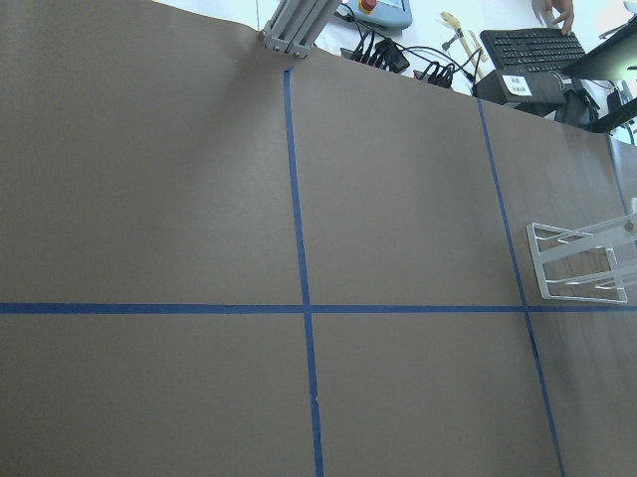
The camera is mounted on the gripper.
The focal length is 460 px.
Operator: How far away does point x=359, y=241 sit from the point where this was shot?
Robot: About 24.6 in.
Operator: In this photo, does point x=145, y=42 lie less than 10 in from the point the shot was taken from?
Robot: No.
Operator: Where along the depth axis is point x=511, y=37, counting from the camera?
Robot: About 46.4 in.
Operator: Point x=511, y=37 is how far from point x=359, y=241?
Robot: About 34.5 in.
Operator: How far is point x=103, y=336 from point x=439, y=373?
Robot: About 16.4 in.
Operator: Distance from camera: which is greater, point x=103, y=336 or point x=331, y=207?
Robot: Point x=331, y=207.
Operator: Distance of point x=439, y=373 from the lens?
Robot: About 24.3 in.
